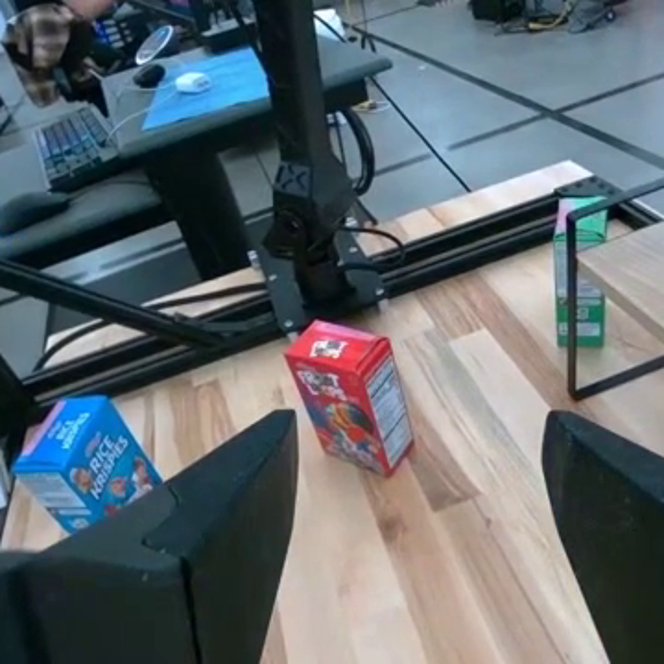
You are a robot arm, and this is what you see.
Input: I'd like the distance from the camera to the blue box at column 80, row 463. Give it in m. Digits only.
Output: 0.437
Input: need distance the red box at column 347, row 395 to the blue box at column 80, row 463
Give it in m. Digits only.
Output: 0.204
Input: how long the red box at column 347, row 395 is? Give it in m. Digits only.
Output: 0.138
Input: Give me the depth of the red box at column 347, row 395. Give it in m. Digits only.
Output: 0.456
